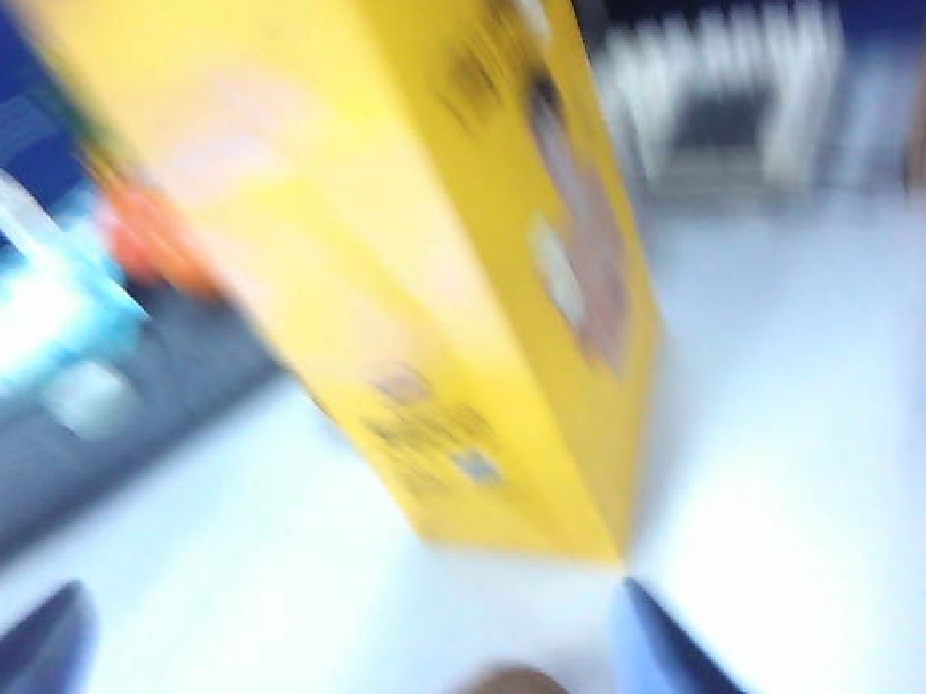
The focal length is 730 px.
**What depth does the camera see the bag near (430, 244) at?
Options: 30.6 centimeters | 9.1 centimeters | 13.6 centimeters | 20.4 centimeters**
20.4 centimeters

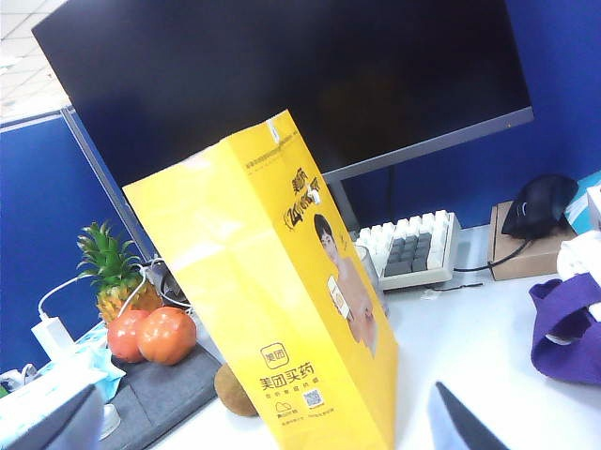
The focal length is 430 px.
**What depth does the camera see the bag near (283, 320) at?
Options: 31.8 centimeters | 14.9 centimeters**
31.8 centimeters

